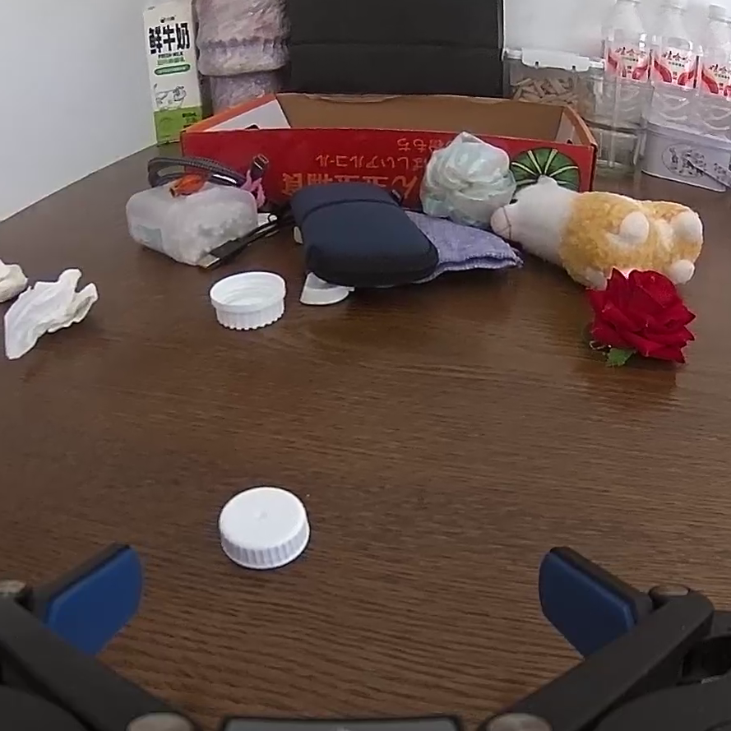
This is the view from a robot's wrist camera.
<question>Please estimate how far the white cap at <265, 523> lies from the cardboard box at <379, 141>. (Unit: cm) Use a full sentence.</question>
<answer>The vector from the white cap at <265, 523> to the cardboard box at <379, 141> has a length of 32.4 centimetres.</answer>
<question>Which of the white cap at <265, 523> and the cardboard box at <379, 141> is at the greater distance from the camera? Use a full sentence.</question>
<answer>Between the cardboard box at <379, 141> and the white cap at <265, 523>, the one that lies farther from the camera is the cardboard box.</answer>
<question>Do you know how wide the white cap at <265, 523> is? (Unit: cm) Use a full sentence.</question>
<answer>To fit around the white cap at <265, 523>, the fingers should spread 2.9 centimetres.</answer>
